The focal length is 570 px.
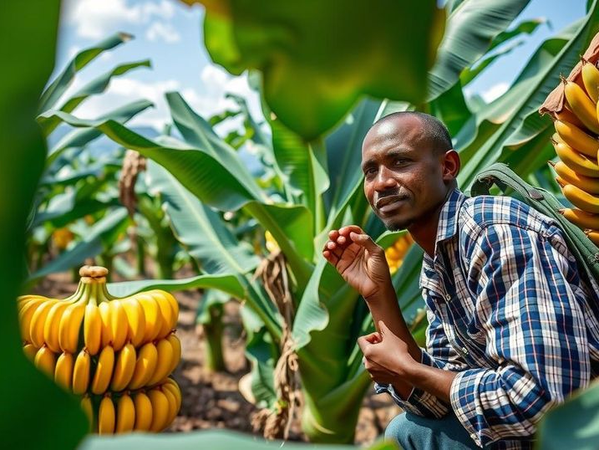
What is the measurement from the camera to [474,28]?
56.3 inches

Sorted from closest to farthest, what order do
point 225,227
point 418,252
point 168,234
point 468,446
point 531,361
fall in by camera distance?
point 531,361, point 468,446, point 418,252, point 225,227, point 168,234

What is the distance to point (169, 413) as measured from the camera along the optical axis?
1.27m

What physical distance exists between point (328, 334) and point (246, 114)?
1.21m

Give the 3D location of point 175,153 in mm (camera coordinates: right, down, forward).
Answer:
(-320, -185, 1469)

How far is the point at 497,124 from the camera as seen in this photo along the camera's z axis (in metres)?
1.52

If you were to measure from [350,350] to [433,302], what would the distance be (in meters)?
0.63

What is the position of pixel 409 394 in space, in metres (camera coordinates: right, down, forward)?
(0.21, 0.33, 1.10)

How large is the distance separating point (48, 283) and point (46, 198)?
121 inches

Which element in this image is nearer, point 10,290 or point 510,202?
point 10,290

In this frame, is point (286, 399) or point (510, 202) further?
point (286, 399)

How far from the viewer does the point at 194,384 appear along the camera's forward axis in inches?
119

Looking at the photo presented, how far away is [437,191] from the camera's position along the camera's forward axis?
98 centimetres

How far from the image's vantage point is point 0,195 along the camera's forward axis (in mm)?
205

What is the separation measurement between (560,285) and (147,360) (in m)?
0.82

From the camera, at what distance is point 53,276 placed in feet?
20.8

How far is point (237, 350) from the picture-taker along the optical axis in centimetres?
377

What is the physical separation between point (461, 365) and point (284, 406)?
1.98 feet

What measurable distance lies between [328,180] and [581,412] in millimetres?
1353

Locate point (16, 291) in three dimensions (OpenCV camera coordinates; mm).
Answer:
(-111, 26, 221)

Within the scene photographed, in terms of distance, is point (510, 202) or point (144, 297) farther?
point (144, 297)

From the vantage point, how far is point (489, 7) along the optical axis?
1485mm

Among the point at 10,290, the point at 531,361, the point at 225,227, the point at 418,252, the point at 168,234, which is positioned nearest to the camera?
the point at 10,290
